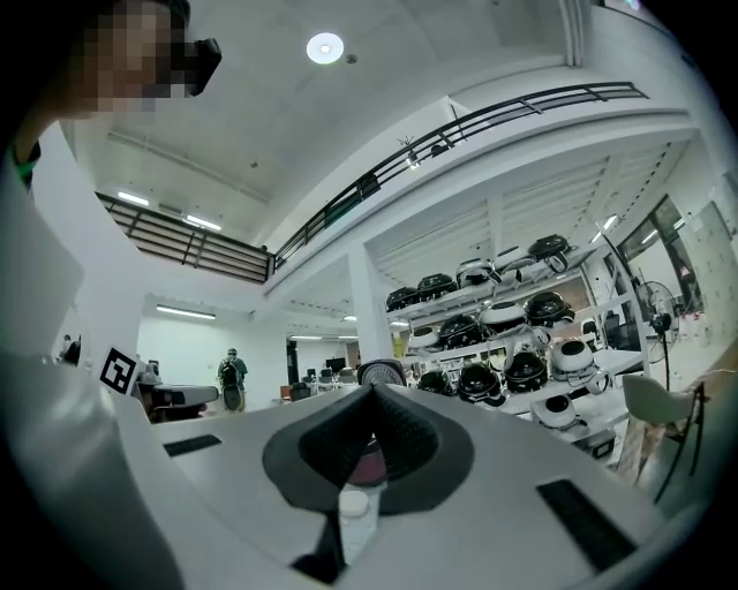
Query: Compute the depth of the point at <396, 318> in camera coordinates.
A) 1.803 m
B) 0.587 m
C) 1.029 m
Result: A
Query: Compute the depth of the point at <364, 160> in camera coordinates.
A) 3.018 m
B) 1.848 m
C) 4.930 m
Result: A
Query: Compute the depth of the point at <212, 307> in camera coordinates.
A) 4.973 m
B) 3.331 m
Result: B
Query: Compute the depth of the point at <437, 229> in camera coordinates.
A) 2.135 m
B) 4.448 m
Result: A
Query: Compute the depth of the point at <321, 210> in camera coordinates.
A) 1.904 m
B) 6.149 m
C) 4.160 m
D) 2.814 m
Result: D
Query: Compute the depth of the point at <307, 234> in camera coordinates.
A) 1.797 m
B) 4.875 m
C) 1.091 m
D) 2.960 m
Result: D
